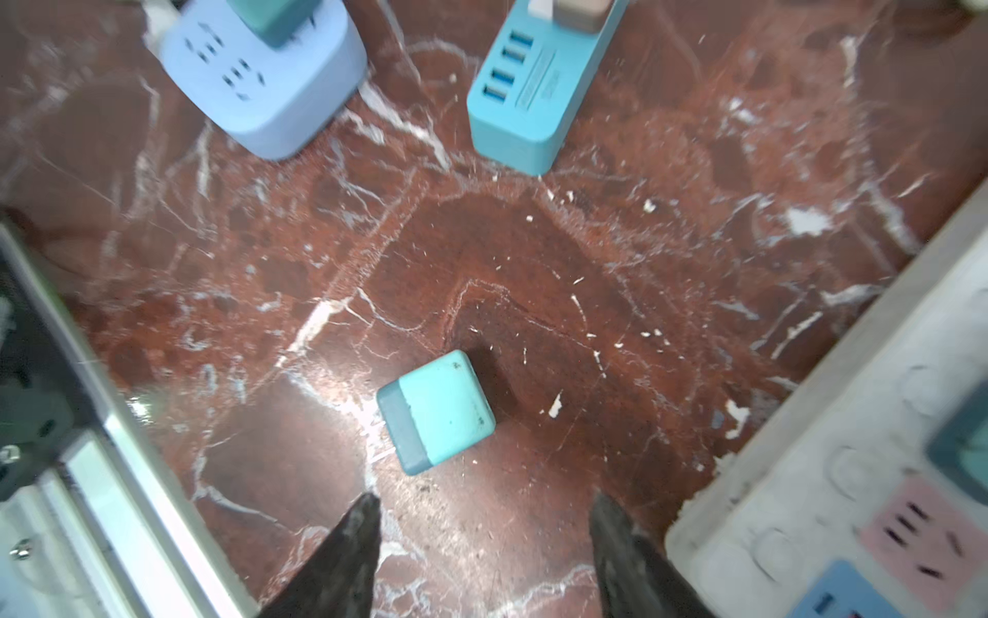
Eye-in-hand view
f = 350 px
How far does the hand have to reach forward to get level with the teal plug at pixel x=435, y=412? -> 6.4 cm forward.
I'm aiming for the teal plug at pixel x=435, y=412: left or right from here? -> Going by the photo, left.
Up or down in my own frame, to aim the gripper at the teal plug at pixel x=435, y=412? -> Move down.
